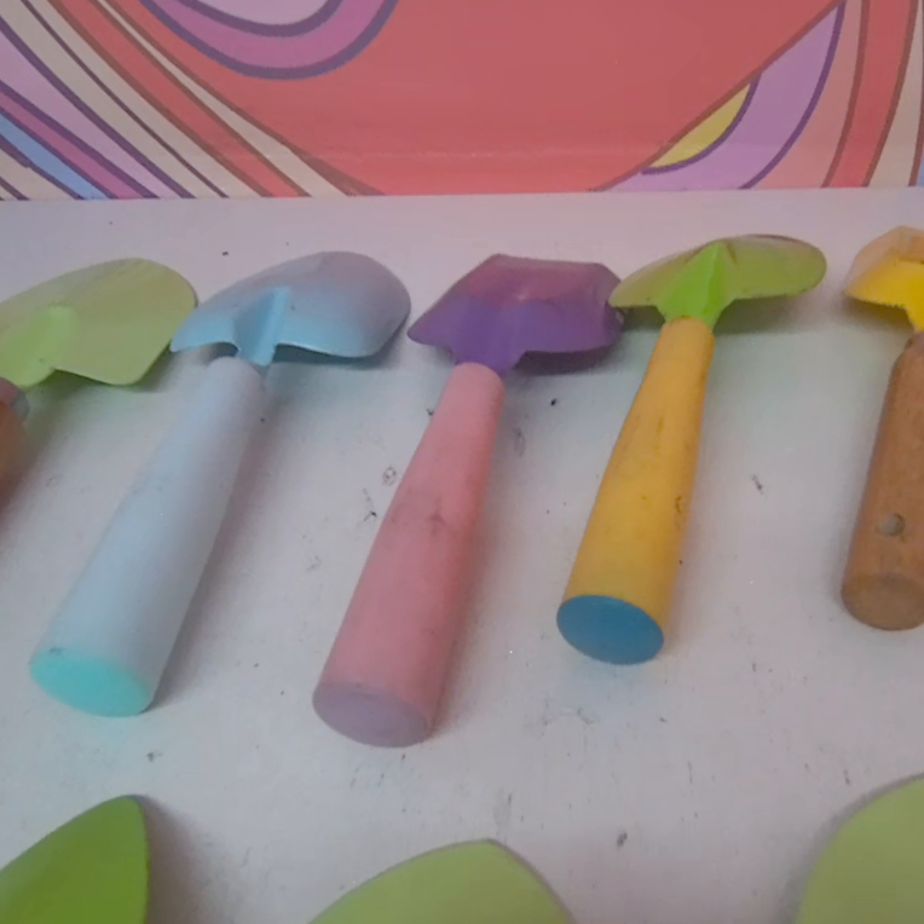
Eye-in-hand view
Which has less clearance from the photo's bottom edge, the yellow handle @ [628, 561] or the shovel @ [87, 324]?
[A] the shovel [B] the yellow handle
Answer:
B
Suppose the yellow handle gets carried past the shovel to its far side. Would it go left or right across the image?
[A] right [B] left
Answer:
B
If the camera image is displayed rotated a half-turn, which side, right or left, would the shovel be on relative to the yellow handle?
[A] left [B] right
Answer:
B
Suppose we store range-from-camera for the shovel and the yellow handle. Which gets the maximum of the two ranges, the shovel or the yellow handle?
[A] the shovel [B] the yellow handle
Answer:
A
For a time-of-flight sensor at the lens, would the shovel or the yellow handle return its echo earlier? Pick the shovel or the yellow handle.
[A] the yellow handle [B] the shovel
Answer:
A
